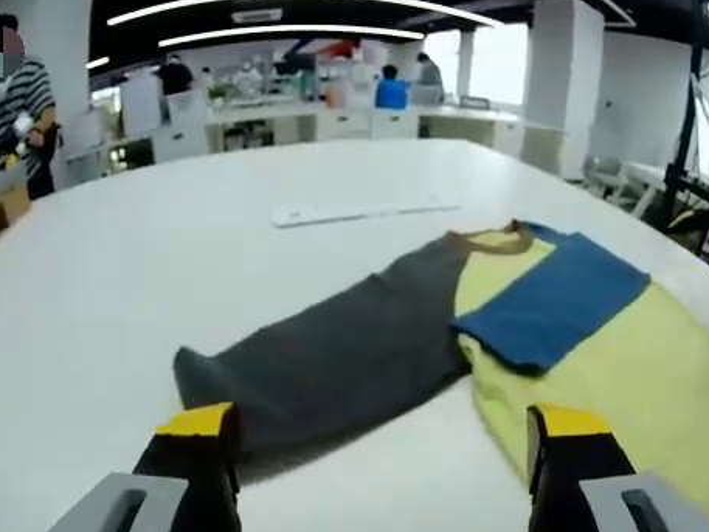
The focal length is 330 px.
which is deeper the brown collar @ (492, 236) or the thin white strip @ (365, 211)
the thin white strip
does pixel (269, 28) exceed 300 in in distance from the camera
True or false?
false
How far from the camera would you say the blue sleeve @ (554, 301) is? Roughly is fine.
11 in
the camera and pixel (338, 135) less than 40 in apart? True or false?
false
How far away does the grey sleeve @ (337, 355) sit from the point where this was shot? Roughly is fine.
10 in
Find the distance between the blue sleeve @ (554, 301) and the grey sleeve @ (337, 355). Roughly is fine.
9 in
